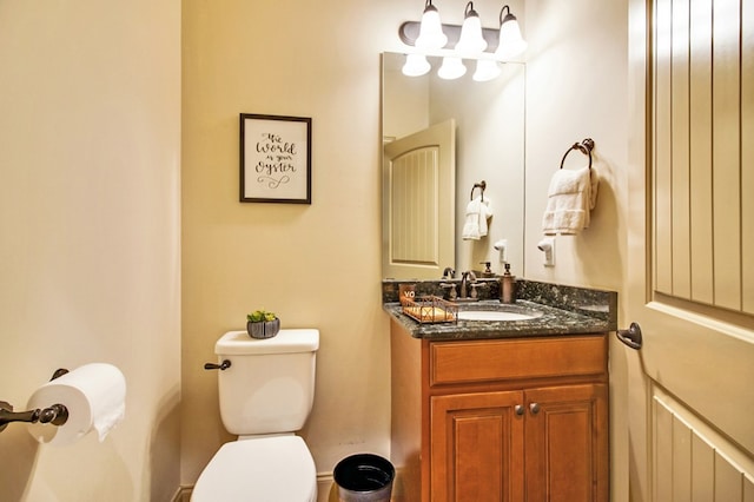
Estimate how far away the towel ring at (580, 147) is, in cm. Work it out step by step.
Endpoints: (560, 159), (592, 159)
Actual size: about 12.1 cm
Apparent size = 592 - 560 = 32 px
Focal length: about 350 px
Depth = focal length * actual size / apparent size = 350 * 12.1 / 32 = 132.3 cm
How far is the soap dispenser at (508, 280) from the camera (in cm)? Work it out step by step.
Endpoints: (507, 263), (507, 303)
Actual size: about 19.6 cm
Apparent size = 303 - 263 = 40 px
Depth = focal length * actual size / apparent size = 350 * 19.6 / 40 = 171.5 cm
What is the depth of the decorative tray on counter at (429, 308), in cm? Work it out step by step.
Endpoints: (401, 310), (458, 310)
Actual size: about 21.2 cm
Apparent size = 458 - 401 = 57 px
Depth = focal length * actual size / apparent size = 350 * 21.2 / 57 = 130.2 cm
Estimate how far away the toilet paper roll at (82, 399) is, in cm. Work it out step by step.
Endpoints: (26, 405), (125, 405)
Actual size: about 18.6 cm
Apparent size = 125 - 26 = 99 px
Depth = focal length * actual size / apparent size = 350 * 18.6 / 99 = 65.8 cm
